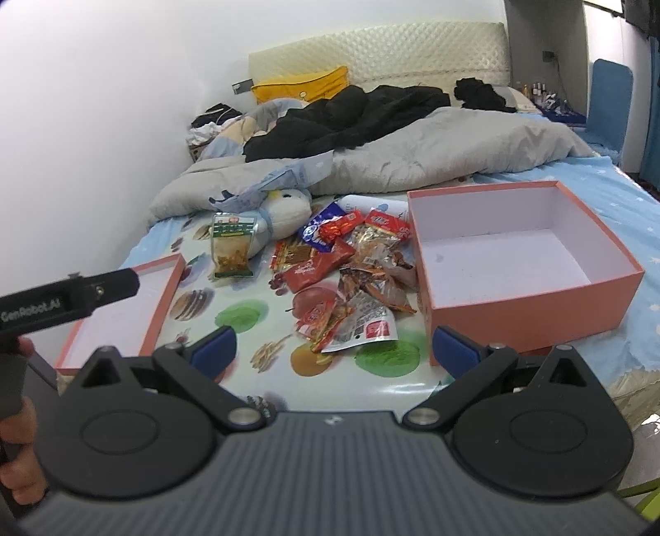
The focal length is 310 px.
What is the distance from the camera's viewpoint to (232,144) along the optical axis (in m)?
1.41

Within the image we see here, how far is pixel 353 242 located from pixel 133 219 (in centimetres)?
132.7

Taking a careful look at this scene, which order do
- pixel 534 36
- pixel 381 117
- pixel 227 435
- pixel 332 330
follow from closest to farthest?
1. pixel 227 435
2. pixel 332 330
3. pixel 381 117
4. pixel 534 36

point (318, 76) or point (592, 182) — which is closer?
point (592, 182)

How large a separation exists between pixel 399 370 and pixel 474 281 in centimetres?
21.7

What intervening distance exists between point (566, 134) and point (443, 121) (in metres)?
0.44

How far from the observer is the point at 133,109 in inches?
51.14

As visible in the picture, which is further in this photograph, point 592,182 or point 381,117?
point 381,117

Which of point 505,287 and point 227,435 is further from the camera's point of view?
point 505,287

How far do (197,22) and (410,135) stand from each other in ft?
6.75

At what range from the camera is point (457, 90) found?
1.43 meters

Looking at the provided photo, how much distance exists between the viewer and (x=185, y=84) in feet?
5.80

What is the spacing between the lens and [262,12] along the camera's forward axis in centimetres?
162.1

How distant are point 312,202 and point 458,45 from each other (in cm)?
168.4

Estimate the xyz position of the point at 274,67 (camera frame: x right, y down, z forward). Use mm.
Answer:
(-417, -1318, 1814)

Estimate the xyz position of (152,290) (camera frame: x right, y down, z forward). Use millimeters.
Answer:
(-451, 87, 659)

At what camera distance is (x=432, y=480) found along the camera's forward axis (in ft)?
0.12

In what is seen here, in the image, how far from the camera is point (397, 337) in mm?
417

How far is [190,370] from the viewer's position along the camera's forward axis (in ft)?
0.23

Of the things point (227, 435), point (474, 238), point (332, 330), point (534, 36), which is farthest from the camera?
point (534, 36)

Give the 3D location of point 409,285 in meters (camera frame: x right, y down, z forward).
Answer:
(0.128, 0.050, 0.508)

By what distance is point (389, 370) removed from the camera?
1.302 feet

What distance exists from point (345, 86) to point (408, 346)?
1.79m
